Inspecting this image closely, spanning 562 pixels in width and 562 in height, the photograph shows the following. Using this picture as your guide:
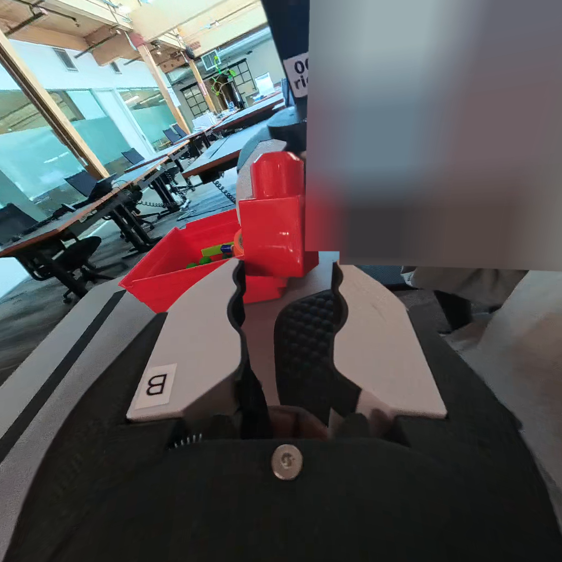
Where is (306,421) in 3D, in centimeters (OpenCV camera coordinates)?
(2.5, 13.5, 25.5)

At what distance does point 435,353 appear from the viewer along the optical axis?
7.4 cm

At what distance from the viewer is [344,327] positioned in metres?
0.085

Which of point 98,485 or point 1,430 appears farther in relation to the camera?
point 1,430

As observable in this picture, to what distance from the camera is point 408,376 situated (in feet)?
0.224

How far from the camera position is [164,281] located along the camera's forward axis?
44.2cm

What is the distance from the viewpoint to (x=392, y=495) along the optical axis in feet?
0.146

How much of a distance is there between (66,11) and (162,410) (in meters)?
7.225

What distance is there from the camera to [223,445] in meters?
0.053

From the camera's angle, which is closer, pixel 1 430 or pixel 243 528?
pixel 243 528

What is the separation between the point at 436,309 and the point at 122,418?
0.506 m

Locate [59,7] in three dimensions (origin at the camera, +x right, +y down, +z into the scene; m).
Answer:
(-3.551, -4.415, 4.331)

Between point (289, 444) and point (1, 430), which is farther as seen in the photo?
point (1, 430)

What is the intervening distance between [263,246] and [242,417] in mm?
211

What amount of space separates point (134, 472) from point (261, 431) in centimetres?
23.4

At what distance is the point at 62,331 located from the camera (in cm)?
66.9

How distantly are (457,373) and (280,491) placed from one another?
0.054 metres

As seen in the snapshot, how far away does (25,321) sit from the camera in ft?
9.561

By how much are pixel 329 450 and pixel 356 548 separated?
1.4 centimetres

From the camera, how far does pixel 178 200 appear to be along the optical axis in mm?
4491

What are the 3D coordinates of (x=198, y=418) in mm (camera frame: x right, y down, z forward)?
(-20, 33, 64)
